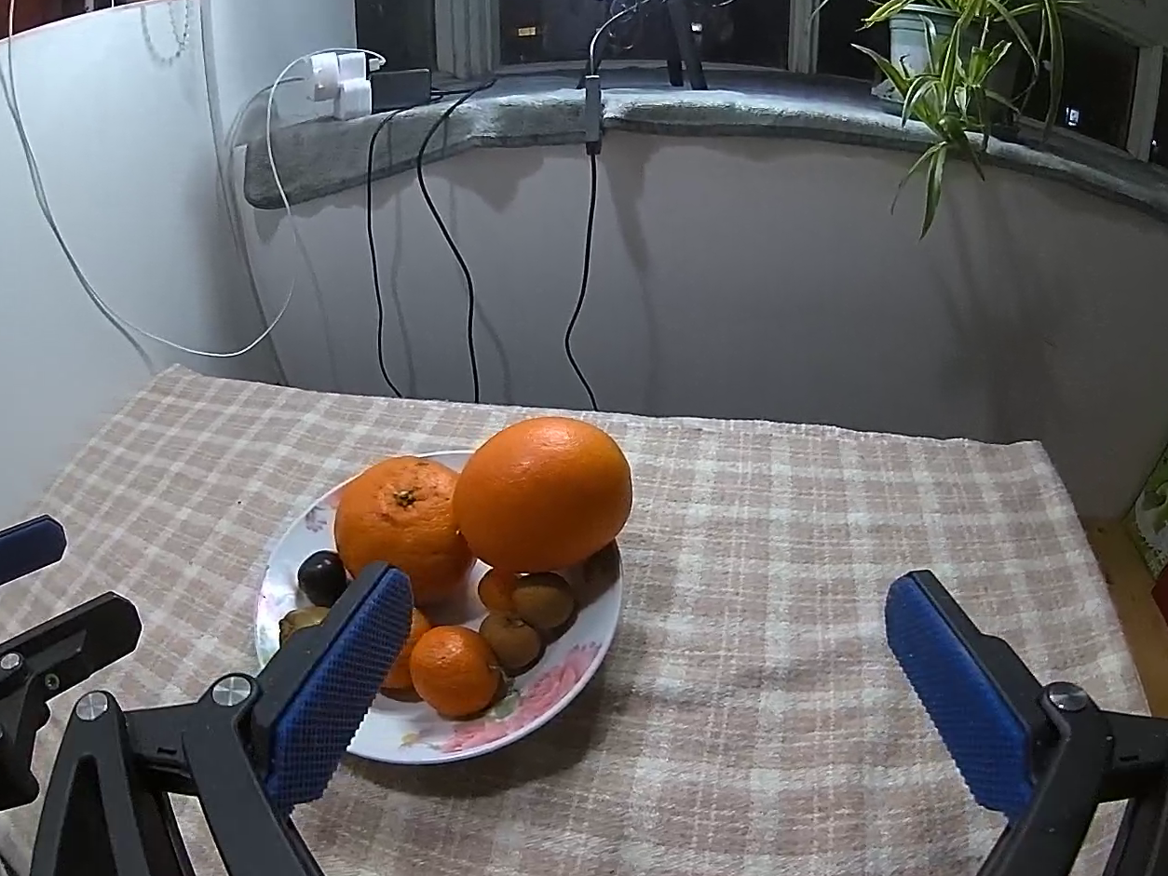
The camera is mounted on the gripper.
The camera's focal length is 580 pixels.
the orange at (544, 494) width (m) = 0.07
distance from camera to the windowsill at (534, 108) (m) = 0.43
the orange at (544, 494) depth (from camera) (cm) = 22
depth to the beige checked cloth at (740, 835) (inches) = 7
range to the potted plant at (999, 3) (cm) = 33
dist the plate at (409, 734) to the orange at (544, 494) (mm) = 112
